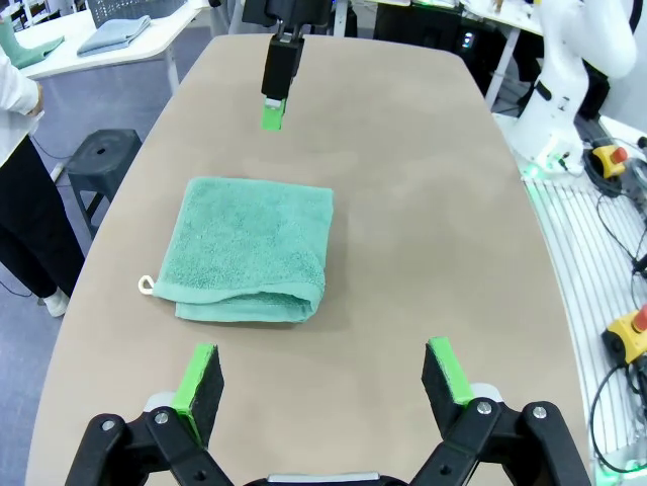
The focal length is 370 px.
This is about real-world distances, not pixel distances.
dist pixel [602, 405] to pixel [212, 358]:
63.2 centimeters
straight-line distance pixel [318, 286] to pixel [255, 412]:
14.1 centimeters
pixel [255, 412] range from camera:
30.9 centimeters
